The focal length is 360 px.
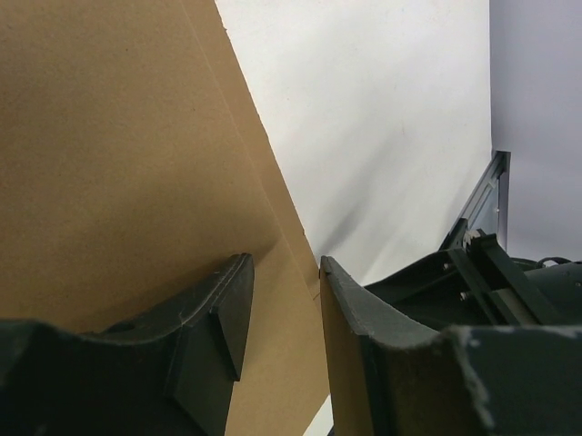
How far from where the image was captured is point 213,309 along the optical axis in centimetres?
9.0

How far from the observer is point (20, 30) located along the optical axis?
9.1 centimetres

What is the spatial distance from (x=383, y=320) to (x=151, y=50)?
107 millimetres

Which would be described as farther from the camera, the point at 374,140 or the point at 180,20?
the point at 374,140

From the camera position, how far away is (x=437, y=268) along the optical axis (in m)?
0.241

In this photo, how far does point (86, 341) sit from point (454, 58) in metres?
0.509

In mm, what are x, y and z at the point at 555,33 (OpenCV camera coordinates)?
(380, -275, 514)

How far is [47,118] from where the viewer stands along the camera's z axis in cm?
9.8

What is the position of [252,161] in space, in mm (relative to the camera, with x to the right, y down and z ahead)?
(-18, -25, 150)

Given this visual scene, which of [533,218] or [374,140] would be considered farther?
[533,218]

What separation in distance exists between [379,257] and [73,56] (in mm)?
333

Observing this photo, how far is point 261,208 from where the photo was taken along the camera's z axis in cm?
15.7

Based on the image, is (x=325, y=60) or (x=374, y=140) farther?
(x=374, y=140)

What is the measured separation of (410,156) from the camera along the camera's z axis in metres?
0.395

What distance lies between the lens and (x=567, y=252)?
0.714 m

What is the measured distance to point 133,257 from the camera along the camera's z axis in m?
0.120

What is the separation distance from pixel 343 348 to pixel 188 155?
0.282 feet

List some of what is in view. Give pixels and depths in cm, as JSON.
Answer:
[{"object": "thin cardboard panel", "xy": [289, 363], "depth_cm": 18.8}]
